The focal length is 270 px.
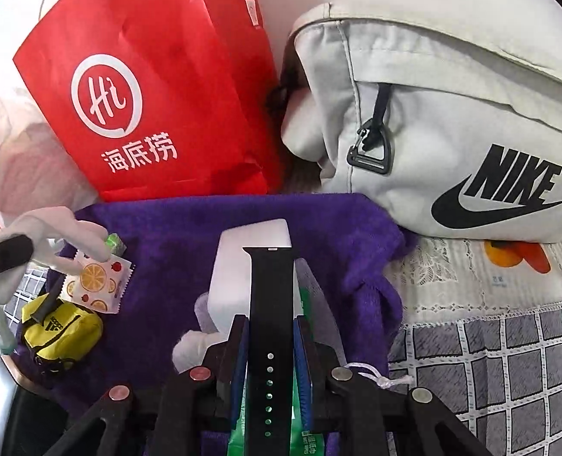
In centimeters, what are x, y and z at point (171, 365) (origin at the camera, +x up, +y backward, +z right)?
(-9.6, -15.8, -7.8)

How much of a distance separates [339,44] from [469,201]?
0.14 meters

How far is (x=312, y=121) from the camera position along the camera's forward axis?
0.640ft

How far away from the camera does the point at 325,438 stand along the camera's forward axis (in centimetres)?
10.1

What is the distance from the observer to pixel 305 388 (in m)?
0.07

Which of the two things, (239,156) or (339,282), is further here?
(239,156)

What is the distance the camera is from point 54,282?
21.3 cm

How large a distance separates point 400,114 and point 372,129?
2.3 centimetres

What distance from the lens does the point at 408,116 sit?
14.7 centimetres

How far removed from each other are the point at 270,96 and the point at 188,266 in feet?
0.55

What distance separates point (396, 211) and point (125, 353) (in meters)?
0.24

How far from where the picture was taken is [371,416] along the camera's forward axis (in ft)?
0.18

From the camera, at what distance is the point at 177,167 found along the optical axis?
219 millimetres

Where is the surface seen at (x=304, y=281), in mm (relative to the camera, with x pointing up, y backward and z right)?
(-37, -179, 16)

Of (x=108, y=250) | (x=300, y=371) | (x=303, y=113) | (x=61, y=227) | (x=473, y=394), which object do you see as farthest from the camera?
(x=303, y=113)

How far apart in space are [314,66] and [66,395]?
301 millimetres

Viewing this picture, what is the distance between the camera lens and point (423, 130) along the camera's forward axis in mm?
146

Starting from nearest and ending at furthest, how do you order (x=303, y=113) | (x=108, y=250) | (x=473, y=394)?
(x=473, y=394) < (x=108, y=250) < (x=303, y=113)

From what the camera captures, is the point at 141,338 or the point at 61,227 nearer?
the point at 61,227

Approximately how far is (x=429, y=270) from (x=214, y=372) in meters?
0.17

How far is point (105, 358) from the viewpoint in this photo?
0.17m

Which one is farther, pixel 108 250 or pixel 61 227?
pixel 108 250

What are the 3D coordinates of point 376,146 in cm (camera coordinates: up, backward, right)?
(5.7, -17.0, 6.5)
